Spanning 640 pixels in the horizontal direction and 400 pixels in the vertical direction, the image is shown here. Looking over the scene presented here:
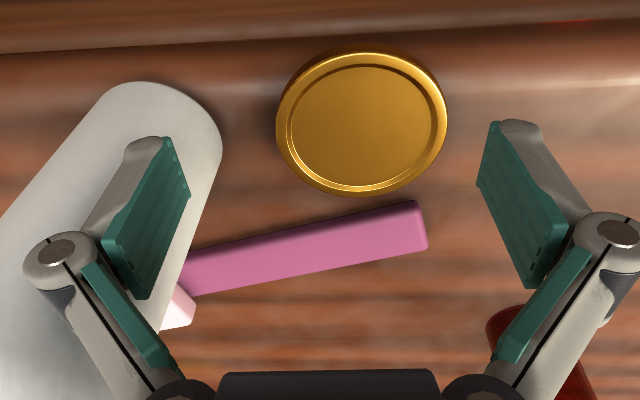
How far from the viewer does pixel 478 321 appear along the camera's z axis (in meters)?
0.314

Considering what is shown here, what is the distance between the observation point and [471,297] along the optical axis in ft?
0.964

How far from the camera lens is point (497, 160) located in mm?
122

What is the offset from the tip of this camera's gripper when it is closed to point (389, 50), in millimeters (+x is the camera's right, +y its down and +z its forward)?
(24, -45, 28)

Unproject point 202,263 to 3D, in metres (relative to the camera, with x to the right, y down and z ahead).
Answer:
(-0.071, 0.038, 0.253)

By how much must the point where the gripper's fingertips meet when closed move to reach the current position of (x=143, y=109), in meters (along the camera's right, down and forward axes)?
(-0.073, -0.022, 0.030)

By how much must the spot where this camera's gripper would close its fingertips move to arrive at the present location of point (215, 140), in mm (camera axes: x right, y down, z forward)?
(-50, -14, 55)

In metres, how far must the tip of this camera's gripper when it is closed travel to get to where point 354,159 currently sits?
0.064

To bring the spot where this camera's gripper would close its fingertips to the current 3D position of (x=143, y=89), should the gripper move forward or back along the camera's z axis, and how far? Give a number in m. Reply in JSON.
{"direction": "forward", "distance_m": 0.040}

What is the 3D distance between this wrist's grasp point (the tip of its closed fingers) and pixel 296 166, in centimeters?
6.4

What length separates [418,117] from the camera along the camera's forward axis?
18.2cm

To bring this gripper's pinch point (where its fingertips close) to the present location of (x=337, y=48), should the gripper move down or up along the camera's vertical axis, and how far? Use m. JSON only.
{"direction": "up", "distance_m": 0.047}

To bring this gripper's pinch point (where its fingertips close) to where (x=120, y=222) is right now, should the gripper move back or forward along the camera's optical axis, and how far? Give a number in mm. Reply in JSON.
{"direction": "back", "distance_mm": 34}

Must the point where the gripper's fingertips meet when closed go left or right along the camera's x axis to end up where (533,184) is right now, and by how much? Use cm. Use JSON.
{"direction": "right", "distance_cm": 4.9}

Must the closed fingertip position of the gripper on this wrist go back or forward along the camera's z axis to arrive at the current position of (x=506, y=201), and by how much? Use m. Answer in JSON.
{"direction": "back", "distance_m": 0.019}

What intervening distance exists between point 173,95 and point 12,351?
0.115 meters

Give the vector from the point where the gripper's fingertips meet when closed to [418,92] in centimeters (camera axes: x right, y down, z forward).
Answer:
(3.8, -3.1, 3.8)

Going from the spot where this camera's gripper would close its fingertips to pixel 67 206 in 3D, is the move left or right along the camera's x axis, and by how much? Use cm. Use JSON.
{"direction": "left", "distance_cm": 7.9}

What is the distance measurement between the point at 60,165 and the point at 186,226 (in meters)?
0.046
